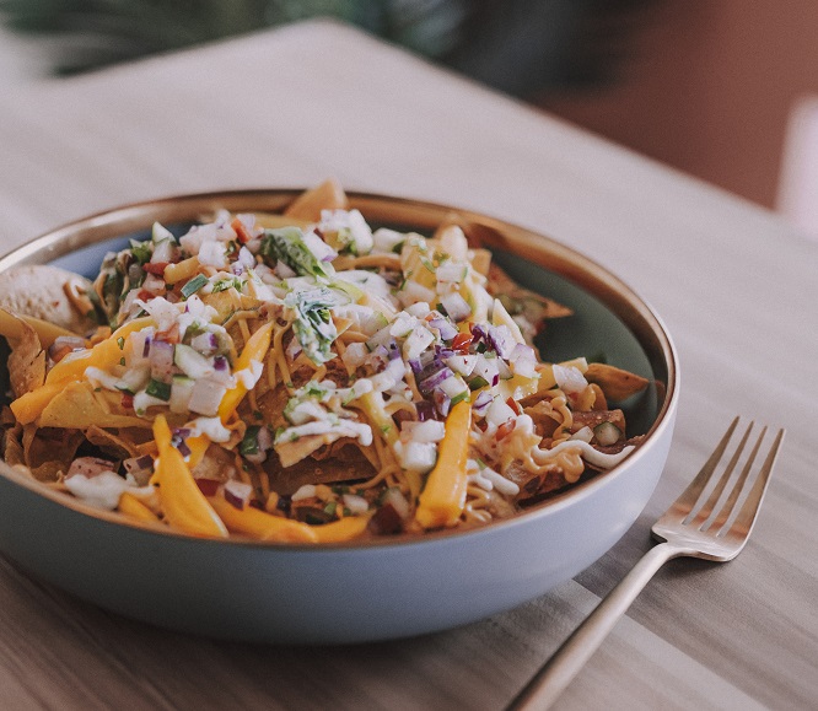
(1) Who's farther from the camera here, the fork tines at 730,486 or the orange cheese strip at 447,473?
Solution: The fork tines
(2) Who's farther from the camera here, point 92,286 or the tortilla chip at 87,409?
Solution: Point 92,286
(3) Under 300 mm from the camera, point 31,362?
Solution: No
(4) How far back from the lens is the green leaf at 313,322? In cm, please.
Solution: 46.0 cm
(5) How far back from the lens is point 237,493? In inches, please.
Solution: 16.9 in
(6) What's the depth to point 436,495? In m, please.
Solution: 0.425 m
